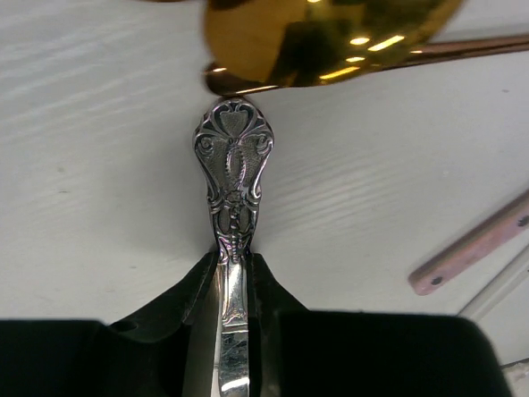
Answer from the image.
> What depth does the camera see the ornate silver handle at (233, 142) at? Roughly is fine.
The camera is 4 inches from the ornate silver handle at (233, 142).
